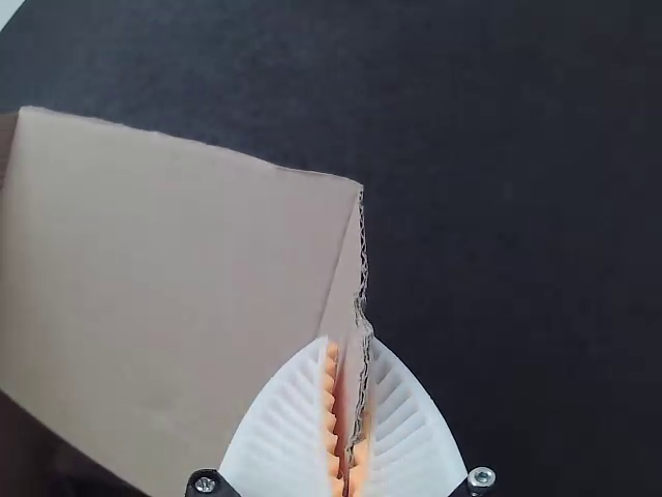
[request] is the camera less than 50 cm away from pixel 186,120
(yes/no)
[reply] Yes
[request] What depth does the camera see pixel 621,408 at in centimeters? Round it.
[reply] 25
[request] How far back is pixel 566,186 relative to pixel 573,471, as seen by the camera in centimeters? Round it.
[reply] 6
